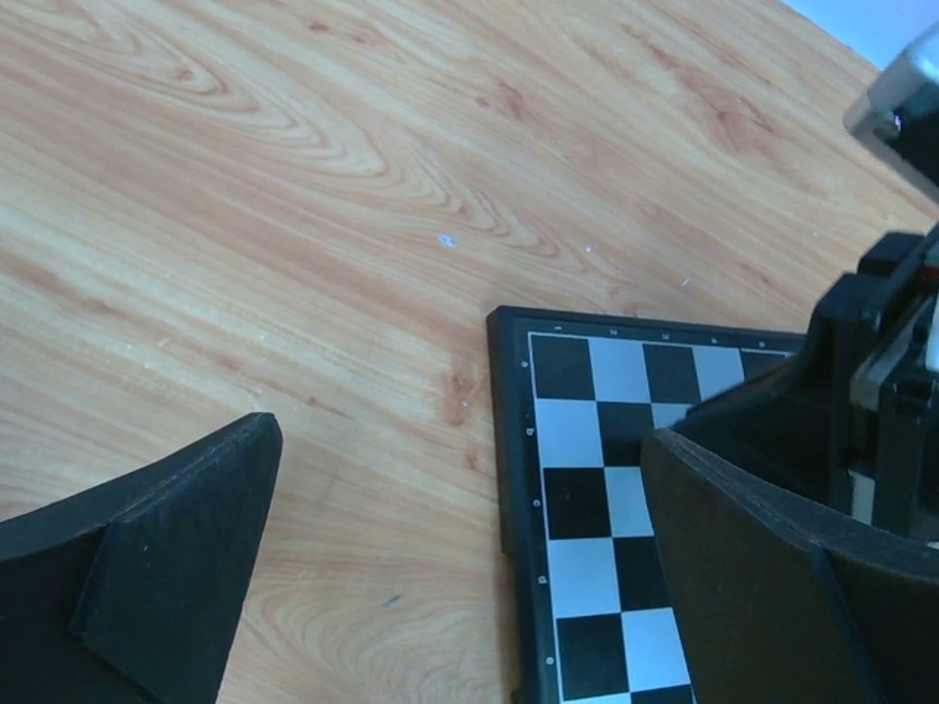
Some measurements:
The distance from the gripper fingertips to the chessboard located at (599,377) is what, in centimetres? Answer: 17
